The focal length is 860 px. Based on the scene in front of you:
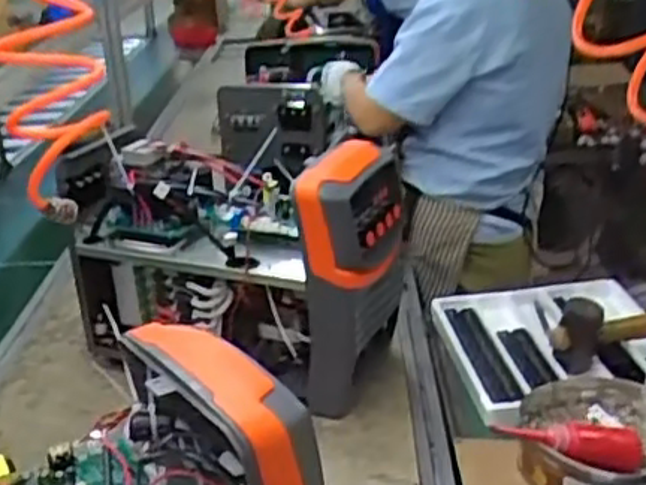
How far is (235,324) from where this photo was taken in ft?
4.06

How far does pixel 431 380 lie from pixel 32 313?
2.237ft

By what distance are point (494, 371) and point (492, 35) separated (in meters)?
0.69

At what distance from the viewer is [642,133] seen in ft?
7.97

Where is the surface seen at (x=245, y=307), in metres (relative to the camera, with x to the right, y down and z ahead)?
(-0.108, 0.091, 1.210)

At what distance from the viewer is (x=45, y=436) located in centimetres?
120.6

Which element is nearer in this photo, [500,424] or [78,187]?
[500,424]

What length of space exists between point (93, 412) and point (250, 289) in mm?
305

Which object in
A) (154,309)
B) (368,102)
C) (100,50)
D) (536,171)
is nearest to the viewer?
(154,309)

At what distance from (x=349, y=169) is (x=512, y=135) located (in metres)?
0.51

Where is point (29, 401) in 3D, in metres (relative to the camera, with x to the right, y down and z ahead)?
(-0.442, 0.239, 1.288)

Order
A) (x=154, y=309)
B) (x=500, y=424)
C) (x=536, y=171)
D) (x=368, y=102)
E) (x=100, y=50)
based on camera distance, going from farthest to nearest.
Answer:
(x=100, y=50), (x=536, y=171), (x=368, y=102), (x=154, y=309), (x=500, y=424)

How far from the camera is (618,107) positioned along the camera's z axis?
2449mm

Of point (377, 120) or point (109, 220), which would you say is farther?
point (377, 120)

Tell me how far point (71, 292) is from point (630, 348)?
0.90m

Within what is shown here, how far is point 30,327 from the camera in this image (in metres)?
1.45

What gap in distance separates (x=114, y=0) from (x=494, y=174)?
5.488 ft

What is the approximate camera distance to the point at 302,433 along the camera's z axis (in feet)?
2.07

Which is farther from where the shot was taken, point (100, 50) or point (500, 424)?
point (100, 50)

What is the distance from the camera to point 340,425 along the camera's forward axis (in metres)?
1.16

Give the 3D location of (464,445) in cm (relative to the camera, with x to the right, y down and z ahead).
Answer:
(17.8, 25.5, 108.8)

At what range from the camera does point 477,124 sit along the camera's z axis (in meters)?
1.57

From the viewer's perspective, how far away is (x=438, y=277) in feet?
5.37
